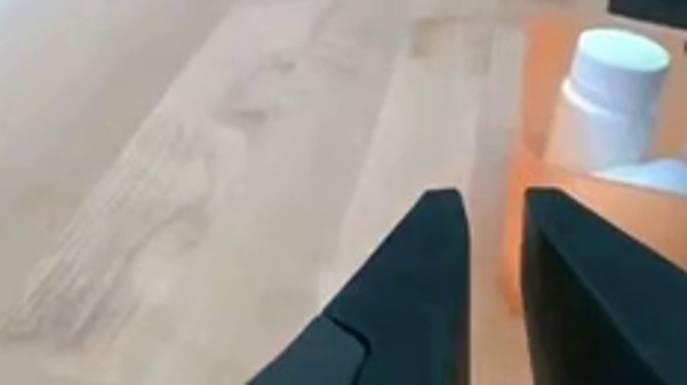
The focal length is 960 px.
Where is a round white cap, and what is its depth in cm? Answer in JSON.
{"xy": [617, 72], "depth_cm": 34.9}
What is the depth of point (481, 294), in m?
0.34
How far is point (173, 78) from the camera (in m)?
0.44
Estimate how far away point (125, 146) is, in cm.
38.8
